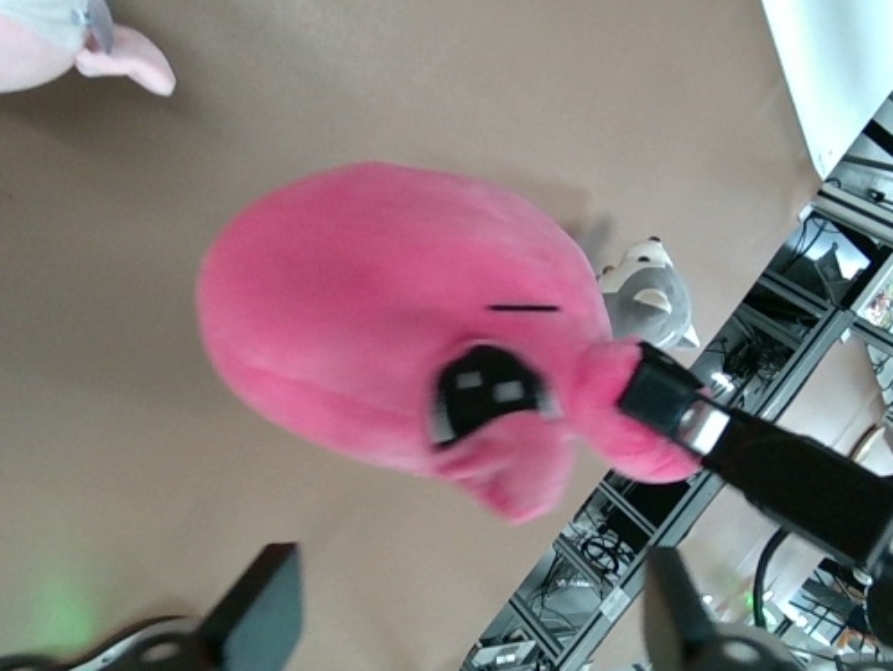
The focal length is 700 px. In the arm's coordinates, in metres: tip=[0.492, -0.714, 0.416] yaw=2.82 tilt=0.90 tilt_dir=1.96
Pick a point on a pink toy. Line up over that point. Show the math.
Pink toy: pixel (407, 316)
Going straight down, the gripper lands at: (45, 85)
Error right in the image ≈ 0.066 m
Error up in the image ≈ -0.036 m
Image right, in the arm's axes = (cos(yaw), sin(yaw)) = (cos(2.82), sin(2.82)) = (-0.949, 0.316)
Image up, in the arm's axes = (-sin(yaw), cos(yaw)) = (-0.316, -0.949)
Move = error right × image right + error up × image up = 0.066 × (-0.949, 0.316) + (-0.036) × (-0.316, -0.949) = (-0.051, 0.055) m
New position = tip + move = (0.492, -0.714) + (-0.051, 0.055) = (0.441, -0.659) m
Length of the move = √((-0.051)² + 0.055²) = 0.075 m
Lined up to begin with (within 0.02 m)? 0.075 ≥ 0.02, so no
